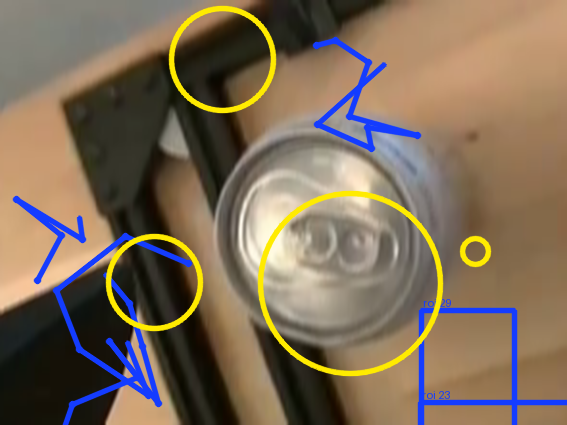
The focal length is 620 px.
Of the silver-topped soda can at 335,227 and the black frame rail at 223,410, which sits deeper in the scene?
The black frame rail sits farther back.
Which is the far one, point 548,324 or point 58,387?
The more distant is point 548,324.
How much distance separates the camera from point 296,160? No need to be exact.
It's roughly 146 mm from the lens.
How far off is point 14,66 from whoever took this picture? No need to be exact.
1351 mm or so.
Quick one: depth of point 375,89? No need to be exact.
That's 263 mm.
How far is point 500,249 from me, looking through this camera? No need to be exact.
Close to 253 mm.
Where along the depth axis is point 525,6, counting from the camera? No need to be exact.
Close to 237 mm.
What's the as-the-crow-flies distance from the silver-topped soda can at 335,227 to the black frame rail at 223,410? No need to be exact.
They're about 193 mm apart.
